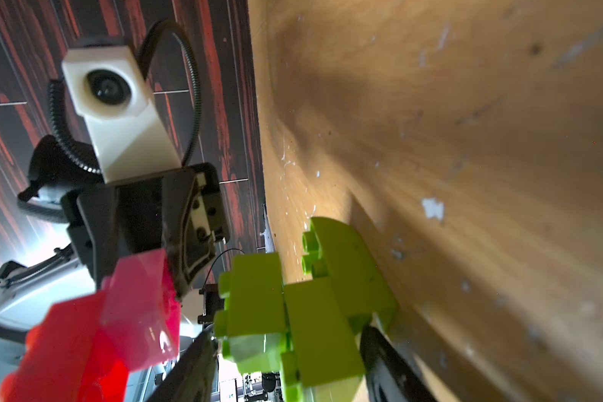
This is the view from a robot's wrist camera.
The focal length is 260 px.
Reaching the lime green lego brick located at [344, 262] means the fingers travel 0.024 metres right, 0.023 metres up and 0.016 metres forward.
